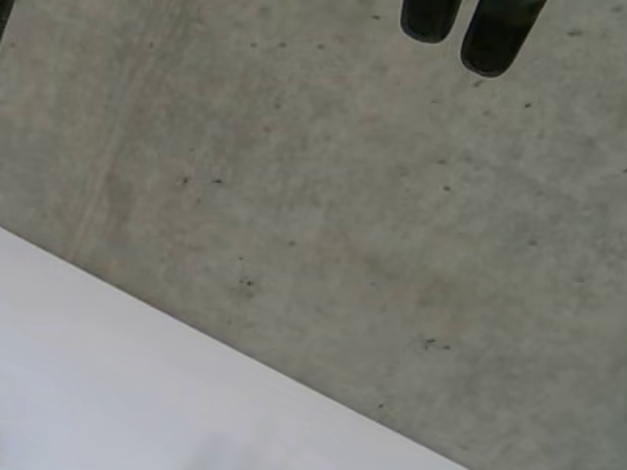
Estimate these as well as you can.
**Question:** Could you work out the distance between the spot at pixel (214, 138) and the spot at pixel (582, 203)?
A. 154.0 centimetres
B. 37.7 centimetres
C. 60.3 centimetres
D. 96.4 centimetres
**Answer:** B.

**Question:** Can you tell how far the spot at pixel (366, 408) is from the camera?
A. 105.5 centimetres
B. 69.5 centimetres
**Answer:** B.

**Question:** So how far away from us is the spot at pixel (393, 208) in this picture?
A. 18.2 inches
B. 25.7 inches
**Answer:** B.

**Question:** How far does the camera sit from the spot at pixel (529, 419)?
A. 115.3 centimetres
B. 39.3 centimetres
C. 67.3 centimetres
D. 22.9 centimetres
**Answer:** C.

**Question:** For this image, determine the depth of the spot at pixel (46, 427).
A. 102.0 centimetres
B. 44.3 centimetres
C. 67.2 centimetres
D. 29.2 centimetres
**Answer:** B.

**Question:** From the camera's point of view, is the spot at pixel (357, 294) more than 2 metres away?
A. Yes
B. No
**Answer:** B.

